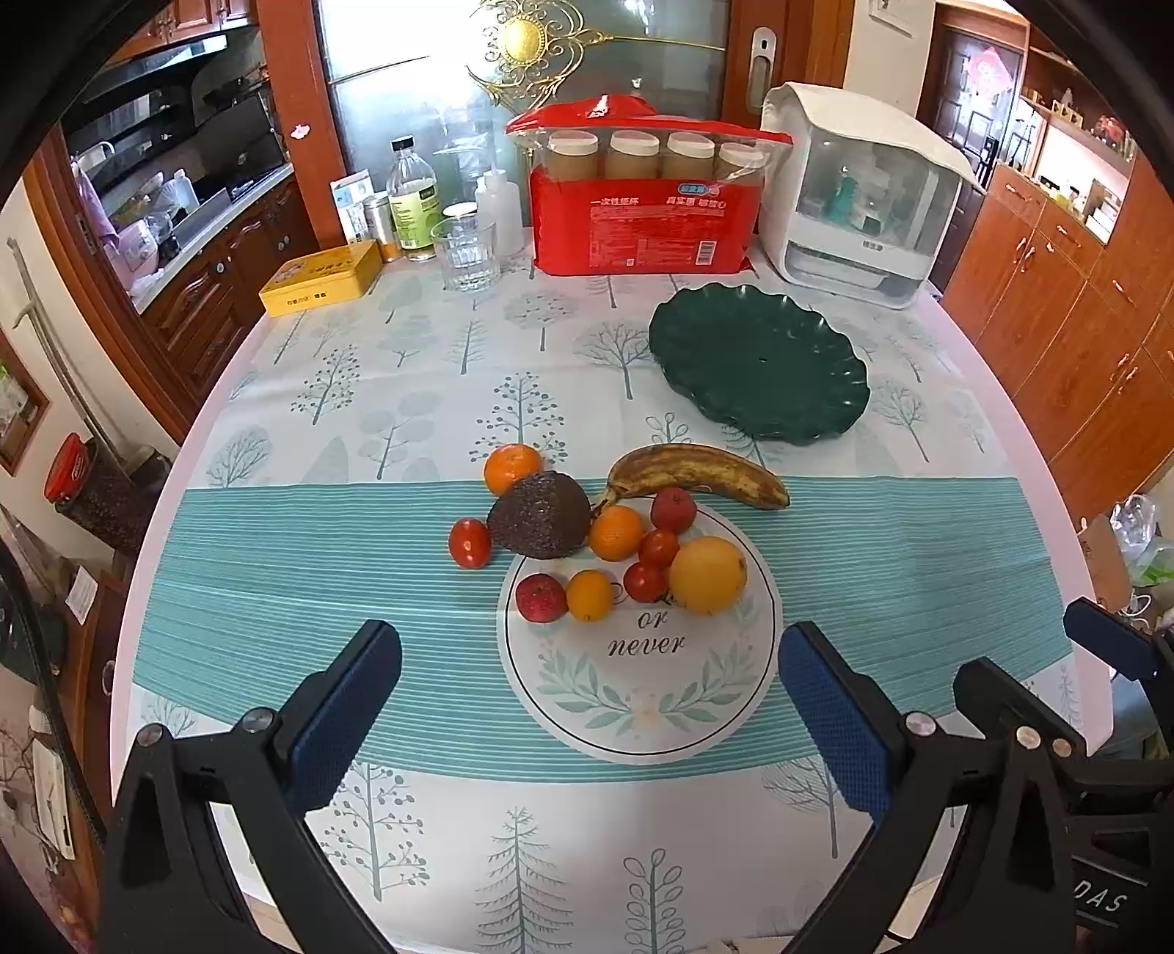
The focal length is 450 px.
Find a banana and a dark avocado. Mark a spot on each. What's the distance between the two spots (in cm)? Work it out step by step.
Banana: pixel (654, 468), depth ≈ 33.9 cm
Dark avocado: pixel (540, 518), depth ≈ 29.2 cm
Gap across the image ≈ 8.9 cm
Depth gap = 33.9 − 29.2 = 4.7 cm
Total distance = √(gap across the image² + depth gap²) = √(8.9² + 4.7²) = 10.1 cm
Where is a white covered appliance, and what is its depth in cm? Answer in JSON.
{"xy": [858, 210], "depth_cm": 42.8}
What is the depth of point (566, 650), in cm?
29.5
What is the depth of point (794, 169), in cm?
40.8
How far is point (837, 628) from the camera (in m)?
0.295
